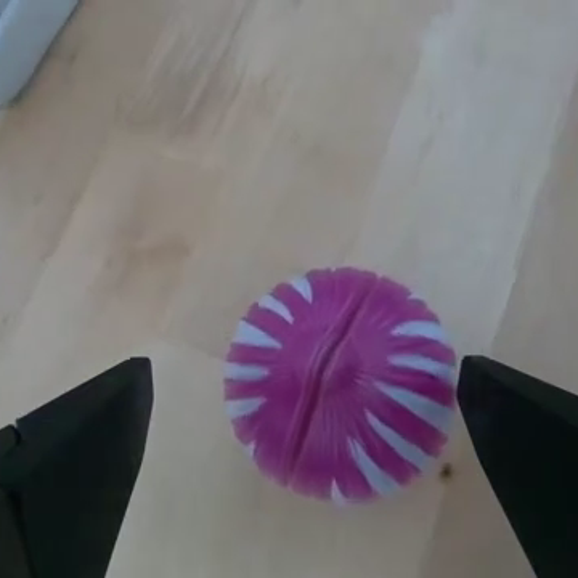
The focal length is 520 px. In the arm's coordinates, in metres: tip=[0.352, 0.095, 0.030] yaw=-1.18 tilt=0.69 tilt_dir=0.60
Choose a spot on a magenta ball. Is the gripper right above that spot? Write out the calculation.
Magenta ball: at (339, 374)
Going straight down, the gripper lands at: (310, 384)
Error right in the picture: about 0.006 m
Error up in the picture: about 0.002 m
Picture right, in the arm's axes = (cos(yaw), sin(yaw)) = (cos(-1.18), sin(-1.18)) = (0.381, -0.925)
Picture up, in the arm's axes = (-sin(yaw), cos(yaw)) = (0.925, 0.381)
Move = error right * picture right + error up * picture up = 0.006 * (0.381, -0.925) + 0.002 * (0.925, 0.381) = (0.004, -0.005) m
Goal = tip + move = (0.352, 0.095) + (0.004, -0.005) = (0.356, 0.090) m
Distance to move = sqrt(0.004^2 + (-0.005)^2) = 0.006 m
Lined up (within 0.02 m)? 0.006 < 0.02, so yes
